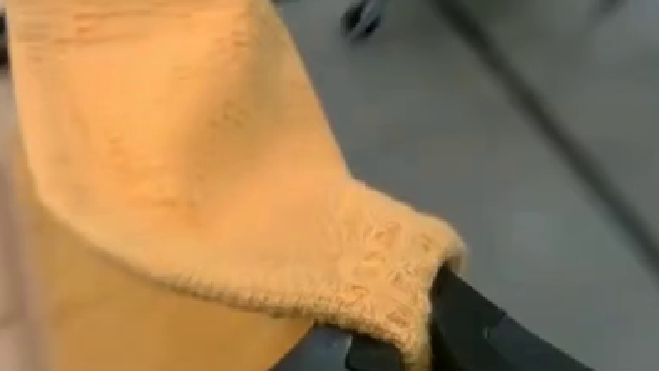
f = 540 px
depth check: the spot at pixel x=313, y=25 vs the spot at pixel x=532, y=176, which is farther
The spot at pixel x=313, y=25.
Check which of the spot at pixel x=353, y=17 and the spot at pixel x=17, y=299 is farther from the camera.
The spot at pixel x=353, y=17.
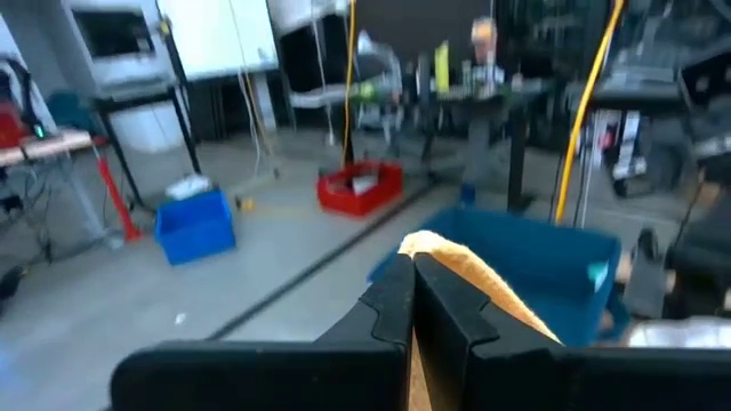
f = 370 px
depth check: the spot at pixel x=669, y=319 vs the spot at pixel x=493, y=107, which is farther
The spot at pixel x=493, y=107.
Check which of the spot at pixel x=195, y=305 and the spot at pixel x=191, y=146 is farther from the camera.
The spot at pixel x=191, y=146.
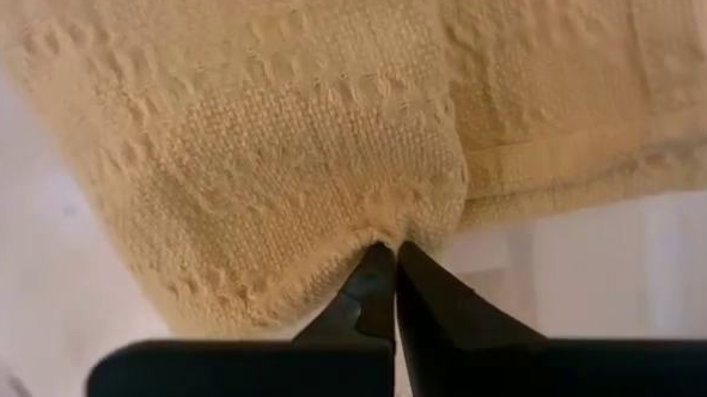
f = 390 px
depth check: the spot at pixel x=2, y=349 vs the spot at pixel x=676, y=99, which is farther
The spot at pixel x=2, y=349.
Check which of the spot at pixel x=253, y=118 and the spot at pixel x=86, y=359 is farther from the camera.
The spot at pixel x=86, y=359.
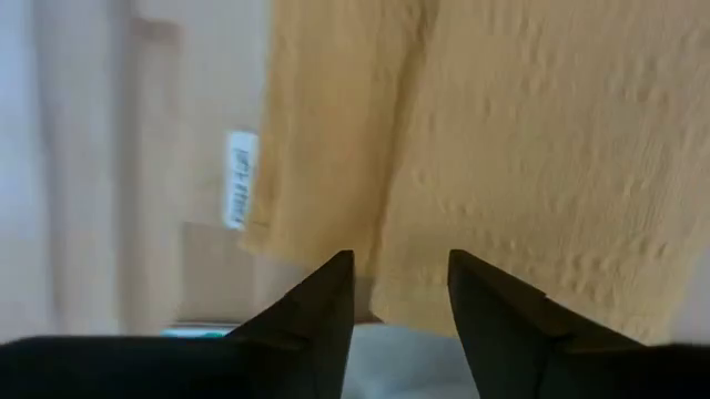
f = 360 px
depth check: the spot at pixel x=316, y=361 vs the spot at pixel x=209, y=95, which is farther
The spot at pixel x=209, y=95.
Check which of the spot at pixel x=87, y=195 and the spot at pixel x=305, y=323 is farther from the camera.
The spot at pixel x=87, y=195.
